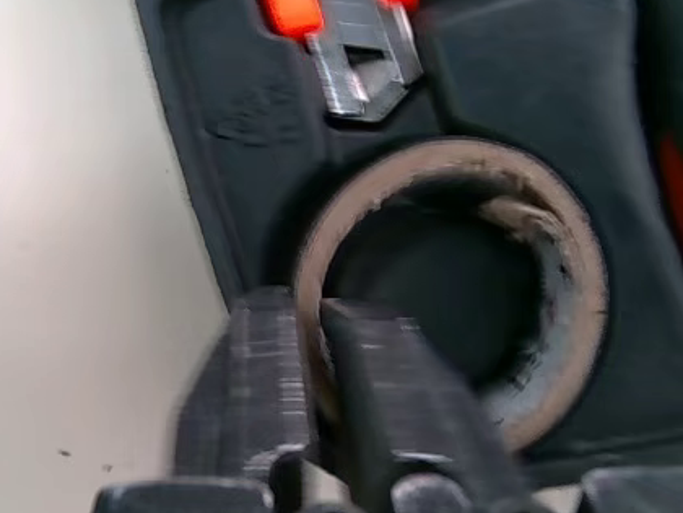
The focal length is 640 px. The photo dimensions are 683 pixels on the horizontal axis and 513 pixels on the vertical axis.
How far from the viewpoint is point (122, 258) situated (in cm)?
14.5

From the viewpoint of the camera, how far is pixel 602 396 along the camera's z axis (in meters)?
0.109

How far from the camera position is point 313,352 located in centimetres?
9.9

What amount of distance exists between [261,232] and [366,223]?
0.019 meters

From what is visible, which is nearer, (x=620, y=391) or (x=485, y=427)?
(x=485, y=427)

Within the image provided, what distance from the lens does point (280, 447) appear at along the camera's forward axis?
6.2cm

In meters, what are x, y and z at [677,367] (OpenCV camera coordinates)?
(0.053, 0.018, 0.109)

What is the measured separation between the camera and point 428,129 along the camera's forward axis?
0.406 ft

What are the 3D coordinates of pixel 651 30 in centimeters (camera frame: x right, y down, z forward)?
(5.4, -4.0, 12.4)

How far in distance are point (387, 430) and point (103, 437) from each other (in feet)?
0.313

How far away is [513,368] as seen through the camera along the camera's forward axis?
11.3 cm

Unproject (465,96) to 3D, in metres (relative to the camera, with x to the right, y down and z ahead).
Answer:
(0.022, -0.029, 0.122)

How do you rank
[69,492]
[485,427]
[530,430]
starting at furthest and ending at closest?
1. [69,492]
2. [530,430]
3. [485,427]

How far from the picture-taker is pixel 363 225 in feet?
0.384

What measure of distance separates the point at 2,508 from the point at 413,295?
0.346 ft

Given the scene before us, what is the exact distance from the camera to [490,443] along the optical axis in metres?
0.067

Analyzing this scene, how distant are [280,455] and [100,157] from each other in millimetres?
111

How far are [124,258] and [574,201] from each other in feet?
0.310

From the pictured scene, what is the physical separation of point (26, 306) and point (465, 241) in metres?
0.100

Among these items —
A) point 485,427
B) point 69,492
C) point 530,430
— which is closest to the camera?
point 485,427

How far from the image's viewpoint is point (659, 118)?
0.123m

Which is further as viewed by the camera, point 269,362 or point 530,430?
point 530,430

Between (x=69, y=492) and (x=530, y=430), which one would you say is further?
(x=69, y=492)
